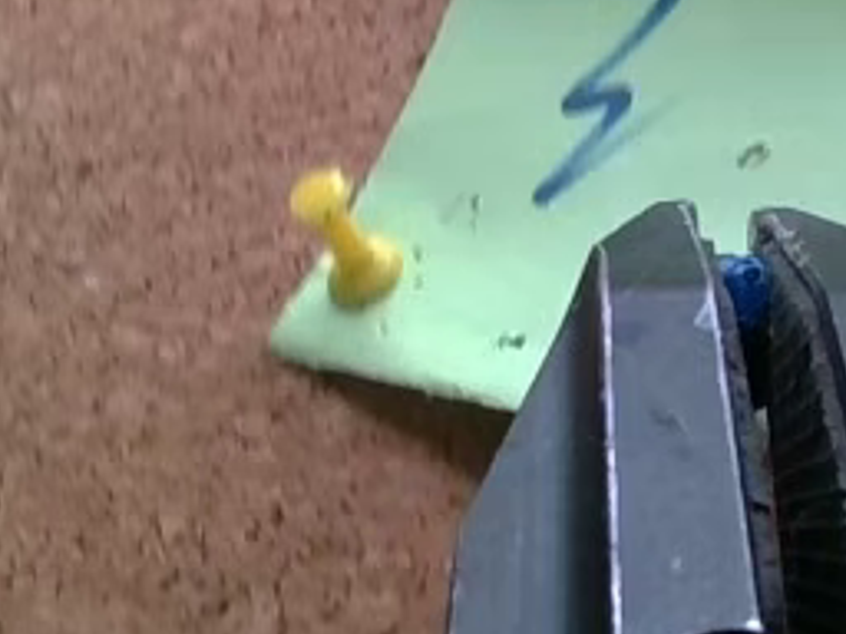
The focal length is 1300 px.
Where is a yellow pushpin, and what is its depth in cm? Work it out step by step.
Position in the image: (335, 239)
Endpoints: (319, 170), (379, 302)
Size in pixels = √((379 - 319)² + (302 - 170)²) = 145 px
Physical size ≈ 1.4 cm
Depth = focal length · physical size / size in pixels = 1300 · 1.4 / 145 = 12.6 cm
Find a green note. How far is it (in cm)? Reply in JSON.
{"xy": [689, 31], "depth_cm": 13.1}
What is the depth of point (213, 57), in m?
0.151
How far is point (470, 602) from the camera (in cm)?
6.5
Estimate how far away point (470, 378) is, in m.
0.116
